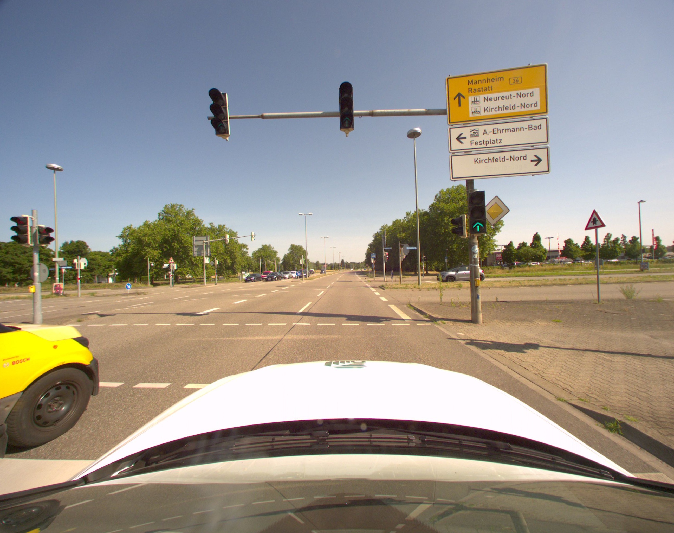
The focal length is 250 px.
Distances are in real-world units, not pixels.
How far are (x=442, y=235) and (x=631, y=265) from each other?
34173mm

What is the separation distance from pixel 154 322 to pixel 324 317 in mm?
5222

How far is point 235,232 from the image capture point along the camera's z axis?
68.6 metres

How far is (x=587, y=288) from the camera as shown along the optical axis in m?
15.2

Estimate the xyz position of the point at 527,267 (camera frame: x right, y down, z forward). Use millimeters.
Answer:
(32608, 423, 44137)

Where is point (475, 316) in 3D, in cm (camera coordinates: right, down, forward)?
(367, 140, 692)

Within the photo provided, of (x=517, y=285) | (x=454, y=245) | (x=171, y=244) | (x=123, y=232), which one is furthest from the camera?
(x=123, y=232)

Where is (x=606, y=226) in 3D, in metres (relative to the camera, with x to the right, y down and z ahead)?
(9.56, -1.39, 9.10)

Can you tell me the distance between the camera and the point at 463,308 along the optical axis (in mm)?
9194

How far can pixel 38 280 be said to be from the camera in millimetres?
7793

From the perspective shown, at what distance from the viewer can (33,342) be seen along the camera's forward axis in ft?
7.34

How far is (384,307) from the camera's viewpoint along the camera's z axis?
1008 cm

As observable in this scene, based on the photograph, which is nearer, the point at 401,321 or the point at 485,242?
the point at 401,321

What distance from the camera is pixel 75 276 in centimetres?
5245

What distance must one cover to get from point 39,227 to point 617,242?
3996 inches

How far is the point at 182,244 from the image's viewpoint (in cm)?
4740

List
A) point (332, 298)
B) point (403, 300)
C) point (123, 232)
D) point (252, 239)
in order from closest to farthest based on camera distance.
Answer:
point (403, 300) → point (332, 298) → point (252, 239) → point (123, 232)

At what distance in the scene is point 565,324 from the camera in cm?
647

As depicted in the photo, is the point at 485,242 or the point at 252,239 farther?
the point at 485,242

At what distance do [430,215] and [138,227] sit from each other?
56185 millimetres

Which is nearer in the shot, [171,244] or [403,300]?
[403,300]

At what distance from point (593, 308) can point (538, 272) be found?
3697 cm

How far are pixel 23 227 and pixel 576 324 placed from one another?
51.9 ft
